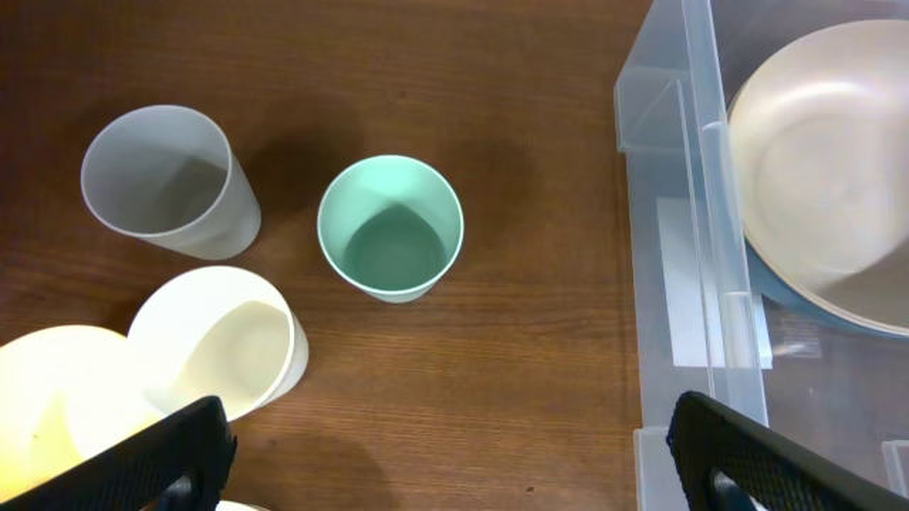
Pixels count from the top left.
Operator: Determine if the end effector, advanced 140 mm along its pointing direction, would still be short of the mint cup at <389, 207>. (yes/no)
Robot: yes
Operator: is the container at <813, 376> on the gripper's right side
(yes/no)
Robot: yes
Operator: Does reaching the mint cup at <389, 207> mean moving the hand left or right?
Robot: left
